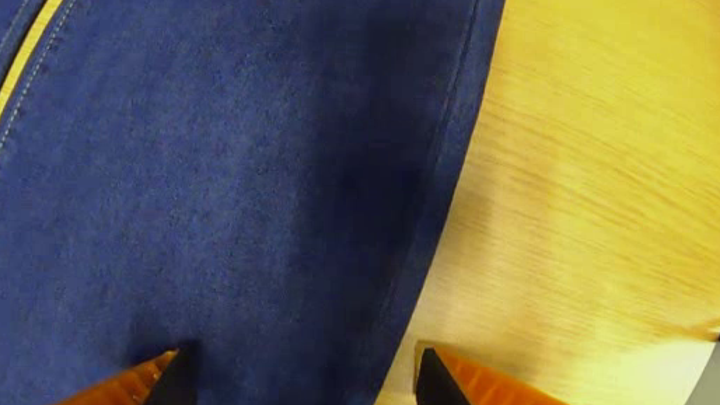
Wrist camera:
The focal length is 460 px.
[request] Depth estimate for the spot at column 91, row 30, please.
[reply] 16.1 cm
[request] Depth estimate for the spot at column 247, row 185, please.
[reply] 15.3 cm
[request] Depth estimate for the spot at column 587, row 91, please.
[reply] 15.7 cm
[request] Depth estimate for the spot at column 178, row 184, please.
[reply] 15.3 cm
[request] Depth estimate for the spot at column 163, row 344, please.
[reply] 14.5 cm
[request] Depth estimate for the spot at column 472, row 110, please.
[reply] 15.6 cm
